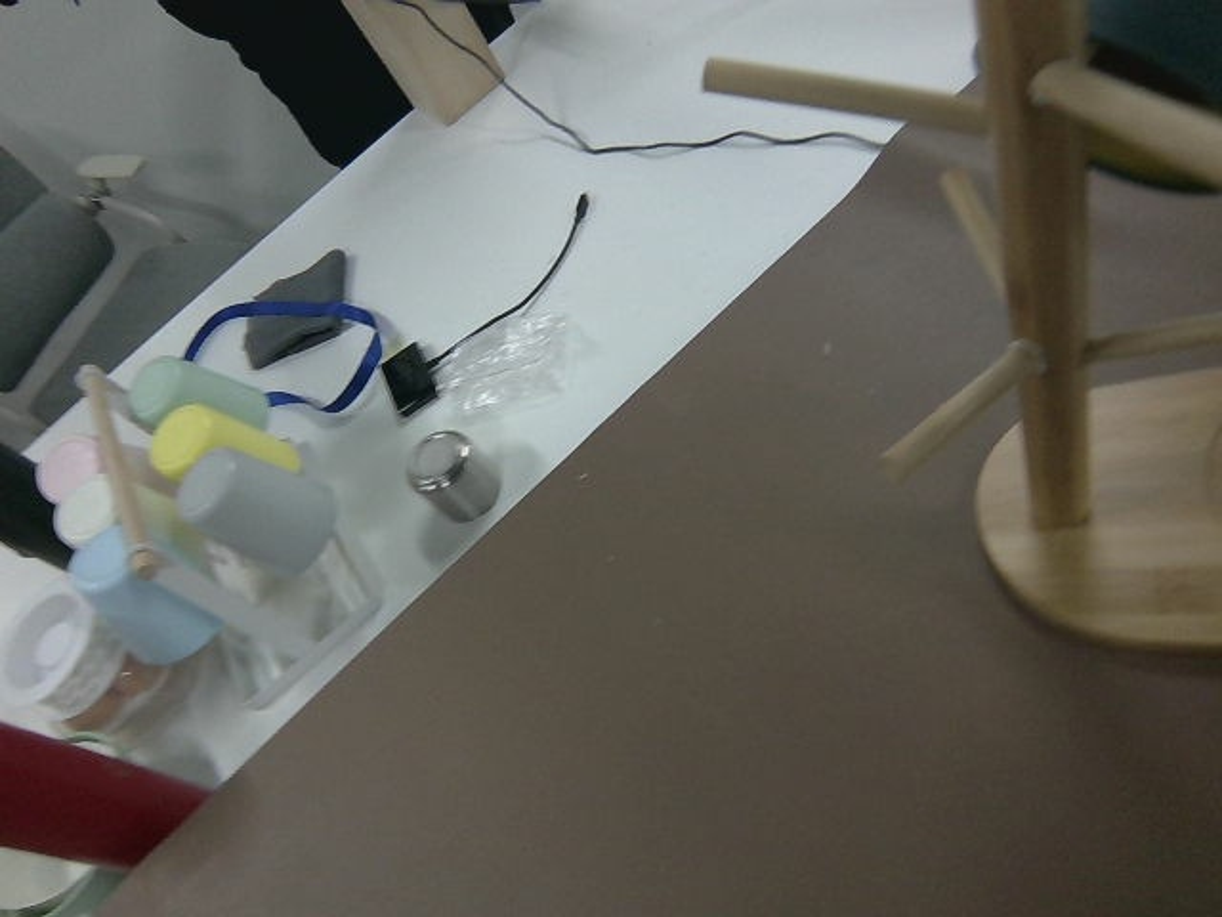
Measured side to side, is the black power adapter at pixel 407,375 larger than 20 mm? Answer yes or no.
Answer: Yes.
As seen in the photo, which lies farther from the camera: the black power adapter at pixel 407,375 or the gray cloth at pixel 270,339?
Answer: gray cloth
